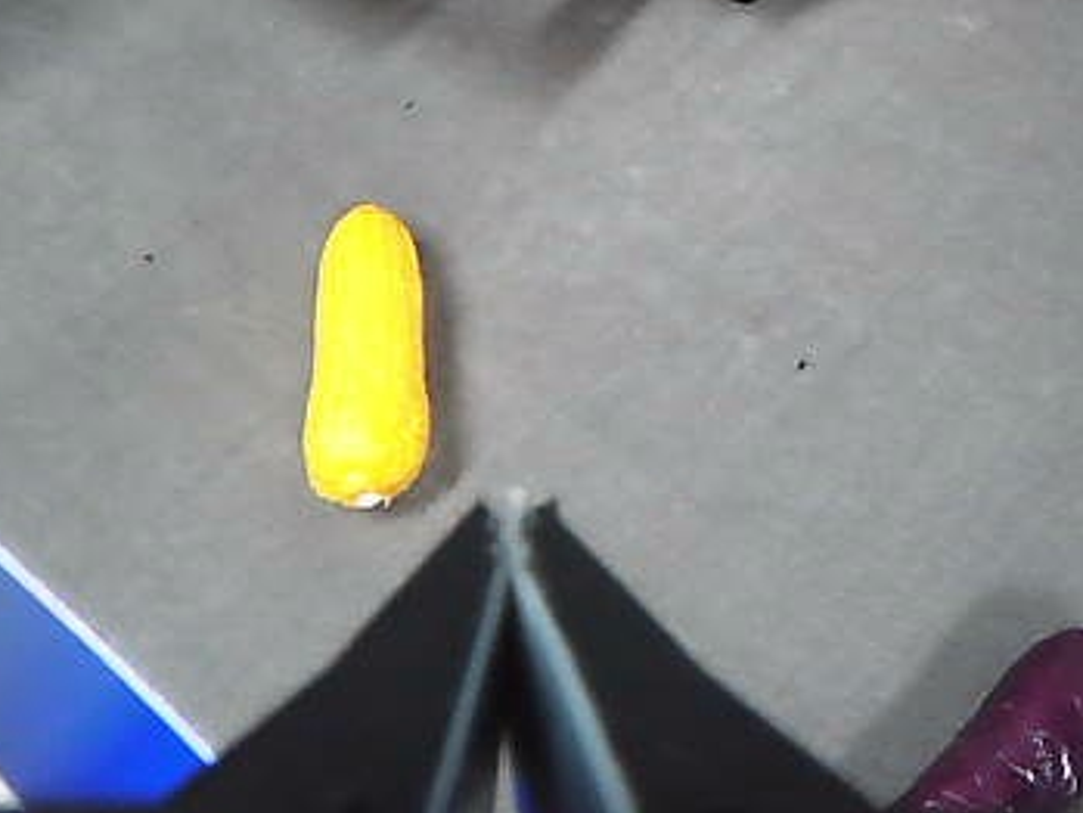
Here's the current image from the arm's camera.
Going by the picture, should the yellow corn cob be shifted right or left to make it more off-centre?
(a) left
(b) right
a
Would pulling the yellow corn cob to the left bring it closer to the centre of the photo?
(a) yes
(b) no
b
